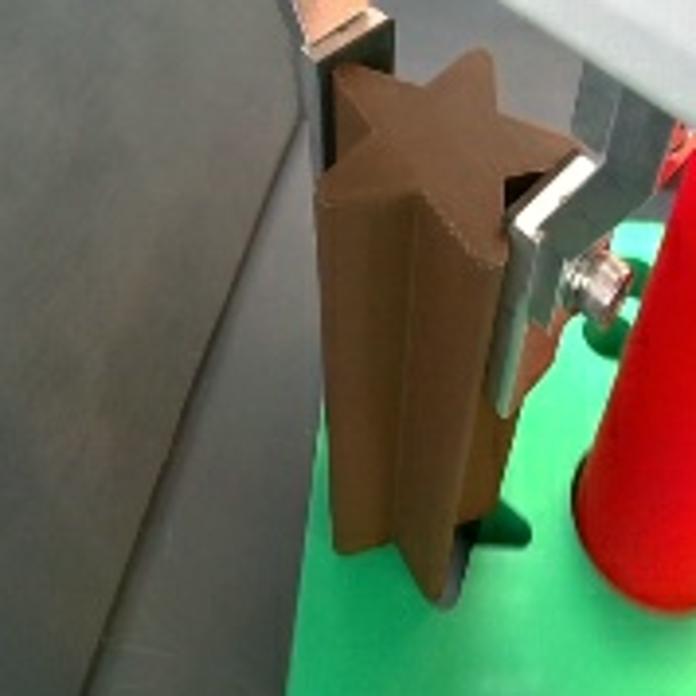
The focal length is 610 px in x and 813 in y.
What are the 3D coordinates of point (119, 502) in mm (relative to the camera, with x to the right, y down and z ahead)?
(-90, 46, 244)

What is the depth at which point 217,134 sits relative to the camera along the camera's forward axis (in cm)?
34.5

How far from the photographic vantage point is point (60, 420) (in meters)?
0.24

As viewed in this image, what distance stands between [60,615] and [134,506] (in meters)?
0.04

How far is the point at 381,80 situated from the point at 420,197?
2.9cm

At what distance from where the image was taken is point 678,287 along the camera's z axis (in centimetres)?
13.2

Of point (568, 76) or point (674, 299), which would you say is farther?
point (568, 76)

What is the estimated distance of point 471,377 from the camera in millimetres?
134

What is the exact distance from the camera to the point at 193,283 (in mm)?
304

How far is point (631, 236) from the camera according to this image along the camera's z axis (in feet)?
0.87

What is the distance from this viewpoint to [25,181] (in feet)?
0.83

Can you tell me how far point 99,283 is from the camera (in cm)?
26.6

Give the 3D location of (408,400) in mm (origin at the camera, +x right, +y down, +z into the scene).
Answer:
(16, 10, 157)

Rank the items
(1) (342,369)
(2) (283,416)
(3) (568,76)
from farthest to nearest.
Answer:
1. (3) (568,76)
2. (2) (283,416)
3. (1) (342,369)

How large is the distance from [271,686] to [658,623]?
0.13 m

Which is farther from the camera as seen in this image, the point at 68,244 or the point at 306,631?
the point at 68,244

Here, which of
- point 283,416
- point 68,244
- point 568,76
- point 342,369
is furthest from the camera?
point 568,76

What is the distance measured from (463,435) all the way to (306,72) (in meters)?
0.07

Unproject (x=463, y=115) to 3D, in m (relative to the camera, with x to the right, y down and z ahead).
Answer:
(0.025, -0.037, 0.134)

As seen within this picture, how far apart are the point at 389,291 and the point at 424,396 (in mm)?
23

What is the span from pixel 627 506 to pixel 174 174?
9.53 inches

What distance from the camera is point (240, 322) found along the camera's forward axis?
0.32m

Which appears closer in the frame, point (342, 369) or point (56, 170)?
point (342, 369)
